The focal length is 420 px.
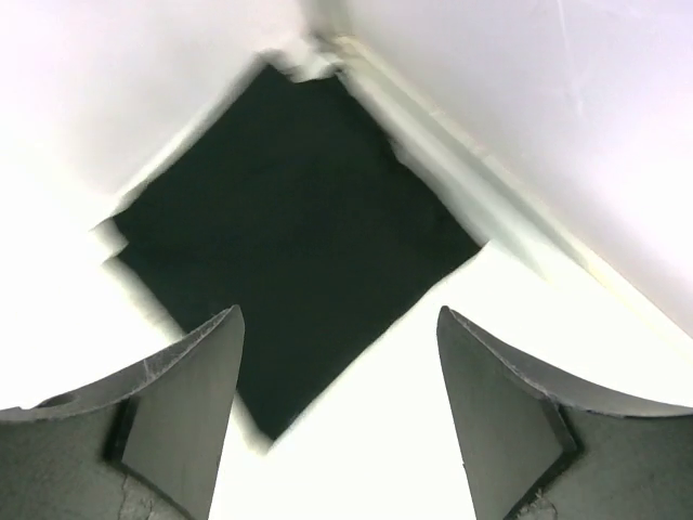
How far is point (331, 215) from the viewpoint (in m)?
0.383

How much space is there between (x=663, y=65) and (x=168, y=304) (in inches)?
15.47

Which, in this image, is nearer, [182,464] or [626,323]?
[182,464]

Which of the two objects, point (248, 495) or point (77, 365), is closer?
point (248, 495)

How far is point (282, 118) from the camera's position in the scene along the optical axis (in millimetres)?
403

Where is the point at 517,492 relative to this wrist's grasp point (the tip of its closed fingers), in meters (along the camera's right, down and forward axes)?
(0.036, 0.025, -0.067)

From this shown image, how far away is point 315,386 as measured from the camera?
1.180ft

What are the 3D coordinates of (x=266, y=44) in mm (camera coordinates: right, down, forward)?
(-74, -205, 400)

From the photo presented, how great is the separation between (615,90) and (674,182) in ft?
0.202

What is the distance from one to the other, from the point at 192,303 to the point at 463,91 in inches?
11.66

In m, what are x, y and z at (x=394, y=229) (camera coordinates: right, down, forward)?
(0.044, -0.028, 0.371)

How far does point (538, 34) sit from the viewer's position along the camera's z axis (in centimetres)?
22.1

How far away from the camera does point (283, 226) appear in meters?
0.388

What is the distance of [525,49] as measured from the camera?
0.237 meters

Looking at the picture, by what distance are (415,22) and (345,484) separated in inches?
14.23

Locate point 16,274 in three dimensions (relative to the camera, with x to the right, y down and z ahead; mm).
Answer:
(-310, 13, 396)

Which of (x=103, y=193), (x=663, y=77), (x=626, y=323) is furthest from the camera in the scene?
(x=103, y=193)

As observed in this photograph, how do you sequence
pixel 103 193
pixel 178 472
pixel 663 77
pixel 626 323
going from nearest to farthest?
pixel 178 472 < pixel 663 77 < pixel 626 323 < pixel 103 193

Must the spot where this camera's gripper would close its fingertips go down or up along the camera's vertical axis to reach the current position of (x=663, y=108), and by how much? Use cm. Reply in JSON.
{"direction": "up", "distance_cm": 9.2}

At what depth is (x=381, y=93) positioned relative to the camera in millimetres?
414

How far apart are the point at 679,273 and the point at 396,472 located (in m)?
0.251

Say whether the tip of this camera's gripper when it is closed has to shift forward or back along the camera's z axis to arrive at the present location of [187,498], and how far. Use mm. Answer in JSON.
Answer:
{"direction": "back", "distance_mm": 52}

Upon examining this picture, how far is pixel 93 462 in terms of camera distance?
0.201ft

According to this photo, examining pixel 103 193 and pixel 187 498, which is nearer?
pixel 187 498

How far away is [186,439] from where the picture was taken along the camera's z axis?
0.096 meters

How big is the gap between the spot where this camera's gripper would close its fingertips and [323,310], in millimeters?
222

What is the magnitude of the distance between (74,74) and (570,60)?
0.320m
